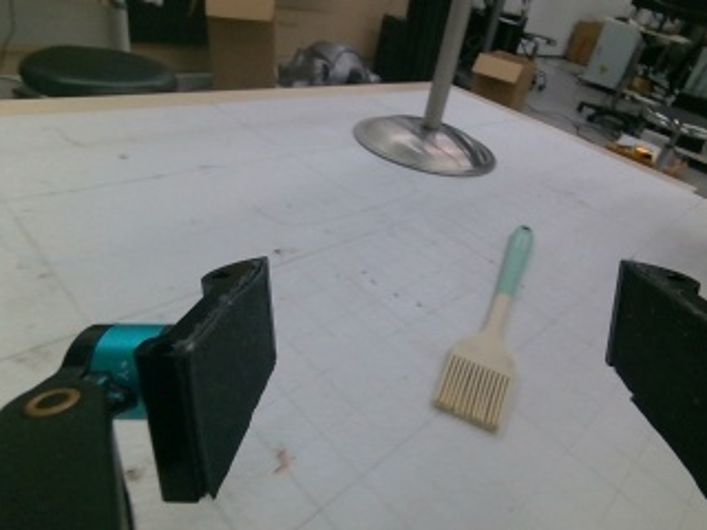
* **measured depth of the spot at (557,325) (centimeters):** 27.1
* **the spot at (518,407) depth estimate (centimeters):** 21.5
* **the spot at (401,25) compared to the spot at (319,341), nearer:** spot at (319,341)
* **distance from camera to the spot at (566,168) (centimeters):** 50.8
* **the spot at (292,69) depth from viewpoint (centimeters):** 261.6
* **distance from camera to the spot at (204,213) (centimeters):** 31.3
